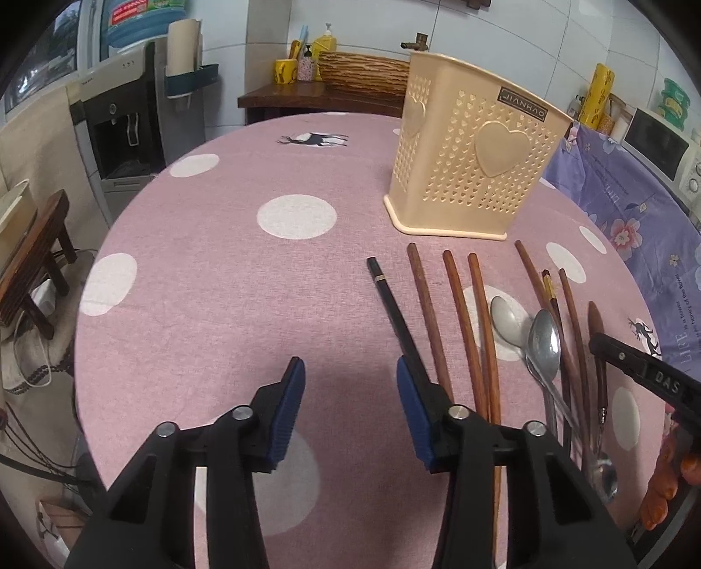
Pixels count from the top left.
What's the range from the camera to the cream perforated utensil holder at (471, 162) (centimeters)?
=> Approximately 17.7 centimeters.
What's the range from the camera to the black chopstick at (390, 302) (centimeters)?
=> Approximately 17.7 centimeters.
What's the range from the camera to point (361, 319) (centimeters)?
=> Approximately 17.1 centimeters.
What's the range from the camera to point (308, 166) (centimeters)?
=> Approximately 29.4 centimeters.
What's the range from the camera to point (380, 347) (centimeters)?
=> Approximately 16.0 centimeters.
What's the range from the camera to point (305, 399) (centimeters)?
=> Approximately 13.4 centimeters.
